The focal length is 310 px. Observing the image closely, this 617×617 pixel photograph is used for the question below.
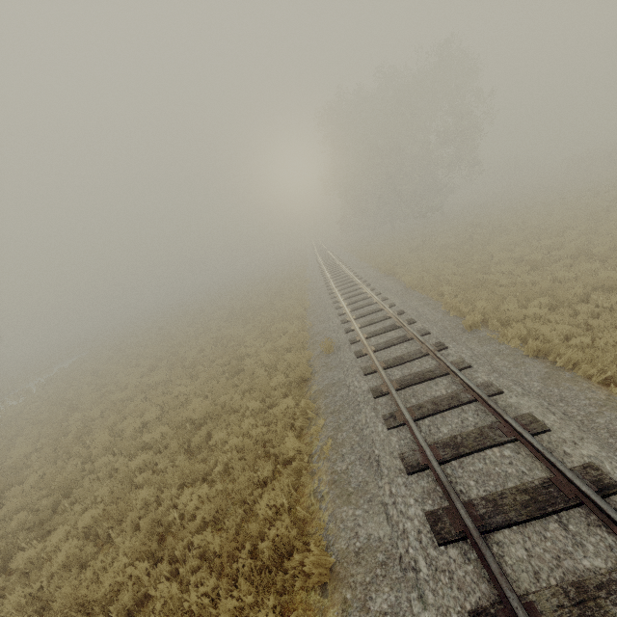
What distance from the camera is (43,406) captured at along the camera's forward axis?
1894 centimetres

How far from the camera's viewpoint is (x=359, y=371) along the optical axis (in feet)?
30.2

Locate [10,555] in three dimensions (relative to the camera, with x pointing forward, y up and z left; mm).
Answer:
(7652, -6134, 7401)

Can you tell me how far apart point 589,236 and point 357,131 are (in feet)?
97.3

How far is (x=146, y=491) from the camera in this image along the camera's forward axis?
25.2 ft

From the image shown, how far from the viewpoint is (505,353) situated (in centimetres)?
786

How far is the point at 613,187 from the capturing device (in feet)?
67.9

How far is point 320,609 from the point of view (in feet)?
14.3

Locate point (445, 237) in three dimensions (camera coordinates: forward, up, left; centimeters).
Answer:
(2595, 596, -1156)

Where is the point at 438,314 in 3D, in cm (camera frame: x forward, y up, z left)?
(1145, -23, -481)

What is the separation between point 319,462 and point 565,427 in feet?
15.1

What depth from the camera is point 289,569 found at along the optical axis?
16.4 feet

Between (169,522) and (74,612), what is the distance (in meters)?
1.88

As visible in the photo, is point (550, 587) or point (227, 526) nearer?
point (550, 587)

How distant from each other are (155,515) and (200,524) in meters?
1.13

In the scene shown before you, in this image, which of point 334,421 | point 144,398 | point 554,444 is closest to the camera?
point 554,444

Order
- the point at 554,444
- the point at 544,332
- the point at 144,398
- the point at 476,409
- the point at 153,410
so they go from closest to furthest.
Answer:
the point at 554,444 → the point at 476,409 → the point at 544,332 → the point at 153,410 → the point at 144,398

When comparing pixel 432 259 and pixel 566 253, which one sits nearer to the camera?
pixel 566 253

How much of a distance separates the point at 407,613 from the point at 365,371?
558cm

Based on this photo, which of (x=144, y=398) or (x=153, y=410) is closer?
(x=153, y=410)

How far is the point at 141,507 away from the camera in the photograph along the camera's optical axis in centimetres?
740
